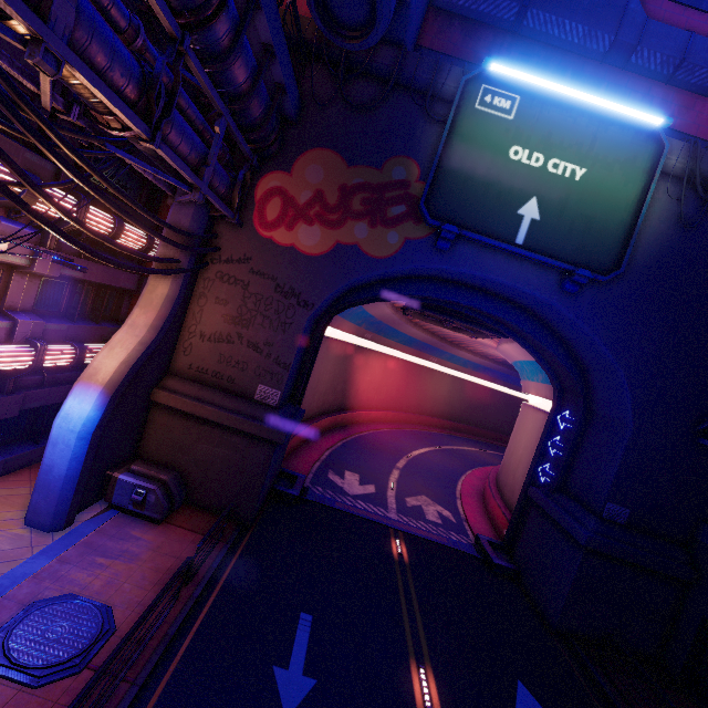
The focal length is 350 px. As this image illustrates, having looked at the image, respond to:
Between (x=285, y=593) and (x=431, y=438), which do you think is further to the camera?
(x=431, y=438)

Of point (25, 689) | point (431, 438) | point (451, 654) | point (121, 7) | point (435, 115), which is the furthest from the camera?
point (431, 438)

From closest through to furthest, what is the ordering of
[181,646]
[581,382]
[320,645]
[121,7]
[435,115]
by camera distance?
[121,7], [181,646], [320,645], [435,115], [581,382]

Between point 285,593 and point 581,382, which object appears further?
point 581,382

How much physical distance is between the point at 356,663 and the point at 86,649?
21.1 feet

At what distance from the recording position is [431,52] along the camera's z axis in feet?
50.2

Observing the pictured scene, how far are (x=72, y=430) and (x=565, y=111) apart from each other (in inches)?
753

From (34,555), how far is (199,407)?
18.9ft

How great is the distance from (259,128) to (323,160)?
2642 millimetres

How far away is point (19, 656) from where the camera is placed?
6.93 metres

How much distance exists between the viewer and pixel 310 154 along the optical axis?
13484 mm

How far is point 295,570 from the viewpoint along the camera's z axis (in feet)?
40.4

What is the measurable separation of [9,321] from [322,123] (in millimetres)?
12202

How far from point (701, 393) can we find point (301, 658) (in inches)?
654

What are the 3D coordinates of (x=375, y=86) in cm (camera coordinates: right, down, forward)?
(81, -1007, 1334)

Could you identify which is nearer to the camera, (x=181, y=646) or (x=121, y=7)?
(x=121, y=7)

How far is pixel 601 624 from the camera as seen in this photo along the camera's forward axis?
13547 millimetres

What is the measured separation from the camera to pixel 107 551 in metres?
10.2

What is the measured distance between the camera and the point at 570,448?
16297 millimetres

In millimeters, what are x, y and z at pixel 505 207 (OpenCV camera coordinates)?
(5462, -5302, 12805)

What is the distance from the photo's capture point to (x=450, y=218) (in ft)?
42.2

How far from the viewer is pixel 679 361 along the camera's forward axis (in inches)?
533

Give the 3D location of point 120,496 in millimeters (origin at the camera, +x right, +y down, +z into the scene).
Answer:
(-7823, 4753, 11836)
